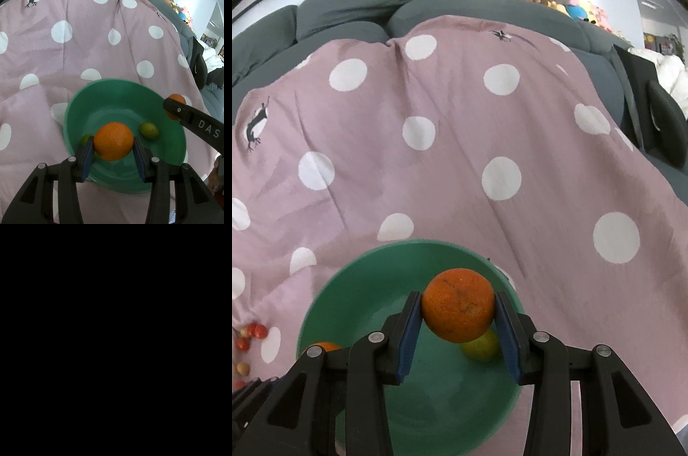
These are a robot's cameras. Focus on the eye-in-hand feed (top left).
Query: Range to point x=183, y=92?
Result: Around 32.4cm
Query: Nearer to camera: point x=205, y=110, or point x=183, y=127?
Result: Point x=183, y=127
Query: For the log: distance between the green bowl @ x=83, y=103 and point x=75, y=142?
Result: Around 7.1cm
Query: i need the depth for the green bowl @ x=83, y=103
Result: Around 18.3cm
